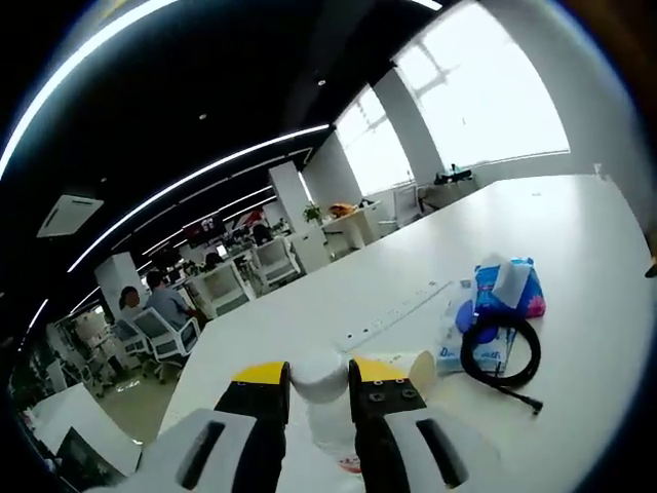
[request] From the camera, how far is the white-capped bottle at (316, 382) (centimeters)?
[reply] 9.4 cm
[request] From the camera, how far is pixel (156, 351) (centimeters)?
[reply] 165.2 cm
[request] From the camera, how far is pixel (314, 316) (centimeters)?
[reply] 57.7 cm
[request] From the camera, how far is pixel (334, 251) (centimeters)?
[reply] 383.1 cm
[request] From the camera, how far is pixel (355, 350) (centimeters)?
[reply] 37.5 cm
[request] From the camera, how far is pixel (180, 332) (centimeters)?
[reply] 172.0 cm
